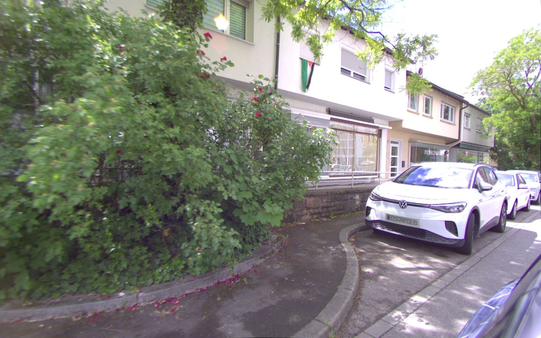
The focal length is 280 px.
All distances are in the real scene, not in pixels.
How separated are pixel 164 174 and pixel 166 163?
160mm

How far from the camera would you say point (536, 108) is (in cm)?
2240

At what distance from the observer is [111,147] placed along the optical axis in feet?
7.09

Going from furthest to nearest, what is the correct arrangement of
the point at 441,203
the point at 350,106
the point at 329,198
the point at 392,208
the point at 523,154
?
the point at 523,154, the point at 350,106, the point at 329,198, the point at 392,208, the point at 441,203

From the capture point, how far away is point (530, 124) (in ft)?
69.8

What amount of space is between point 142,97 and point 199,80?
27.7 inches

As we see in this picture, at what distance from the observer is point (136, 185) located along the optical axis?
2556mm

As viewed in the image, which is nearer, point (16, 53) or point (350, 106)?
point (16, 53)

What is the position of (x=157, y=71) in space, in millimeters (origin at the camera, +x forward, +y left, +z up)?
(2251, 878, 730)

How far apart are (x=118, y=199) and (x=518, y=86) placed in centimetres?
3008

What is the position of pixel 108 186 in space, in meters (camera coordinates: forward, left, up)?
(2.44, 1.38, -0.18)

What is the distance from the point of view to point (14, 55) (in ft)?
7.87

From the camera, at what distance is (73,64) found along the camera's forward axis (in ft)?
7.36

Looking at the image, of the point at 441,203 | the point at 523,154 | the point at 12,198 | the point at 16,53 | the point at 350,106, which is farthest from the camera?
the point at 523,154

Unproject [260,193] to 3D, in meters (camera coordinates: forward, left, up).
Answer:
(3.40, 0.08, -0.33)

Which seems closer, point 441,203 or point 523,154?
point 441,203

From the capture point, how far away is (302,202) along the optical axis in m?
6.02

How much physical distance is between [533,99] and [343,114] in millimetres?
20896

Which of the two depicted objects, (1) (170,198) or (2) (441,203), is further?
(2) (441,203)

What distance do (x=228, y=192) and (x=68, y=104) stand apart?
5.57 feet

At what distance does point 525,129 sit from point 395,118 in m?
13.5

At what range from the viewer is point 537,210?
1022 centimetres

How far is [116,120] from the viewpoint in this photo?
189cm
